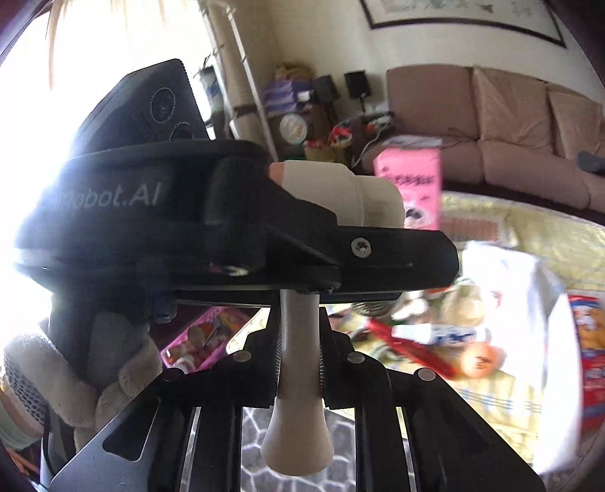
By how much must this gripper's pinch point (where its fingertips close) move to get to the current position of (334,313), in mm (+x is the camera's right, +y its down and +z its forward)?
(47, 43, 160)

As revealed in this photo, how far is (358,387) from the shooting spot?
0.209 feet

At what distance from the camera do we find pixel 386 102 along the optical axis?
142.5 centimetres

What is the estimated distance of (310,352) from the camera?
0.084 meters

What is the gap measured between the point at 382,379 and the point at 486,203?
0.552 metres

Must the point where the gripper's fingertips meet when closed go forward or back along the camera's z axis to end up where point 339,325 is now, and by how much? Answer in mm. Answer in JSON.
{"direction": "forward", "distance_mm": 146}

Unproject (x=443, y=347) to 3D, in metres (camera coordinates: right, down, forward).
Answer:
(0.153, 0.100, 0.193)

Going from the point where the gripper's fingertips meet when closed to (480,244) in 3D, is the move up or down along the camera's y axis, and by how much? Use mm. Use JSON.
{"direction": "up", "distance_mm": 46}

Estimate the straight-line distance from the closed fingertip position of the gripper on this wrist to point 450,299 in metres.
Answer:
0.189

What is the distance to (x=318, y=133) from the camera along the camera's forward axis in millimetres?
1595

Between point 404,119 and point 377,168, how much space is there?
1.350m

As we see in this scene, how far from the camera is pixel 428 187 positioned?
293mm

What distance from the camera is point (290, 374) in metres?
0.080

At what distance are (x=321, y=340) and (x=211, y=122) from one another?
1.163 m

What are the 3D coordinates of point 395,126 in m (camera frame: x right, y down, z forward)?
(0.676, -0.859, 1.335)

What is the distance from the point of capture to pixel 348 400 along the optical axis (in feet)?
0.209

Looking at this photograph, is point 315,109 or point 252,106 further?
point 315,109

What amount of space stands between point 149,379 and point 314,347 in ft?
0.235

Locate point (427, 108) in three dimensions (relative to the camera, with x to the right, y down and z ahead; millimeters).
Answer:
(839, -918, 1124)

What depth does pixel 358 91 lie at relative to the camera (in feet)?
4.545

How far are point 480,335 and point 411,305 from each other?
89 mm

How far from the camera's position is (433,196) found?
11.67 inches

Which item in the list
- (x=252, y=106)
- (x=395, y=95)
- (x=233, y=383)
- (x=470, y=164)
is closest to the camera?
(x=233, y=383)

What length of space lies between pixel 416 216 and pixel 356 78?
157.4cm

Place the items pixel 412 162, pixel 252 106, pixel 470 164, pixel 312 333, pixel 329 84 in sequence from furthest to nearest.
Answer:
pixel 329 84
pixel 252 106
pixel 470 164
pixel 412 162
pixel 312 333

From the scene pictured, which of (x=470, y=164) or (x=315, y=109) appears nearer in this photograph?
(x=470, y=164)

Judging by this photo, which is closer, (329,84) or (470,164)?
(470,164)
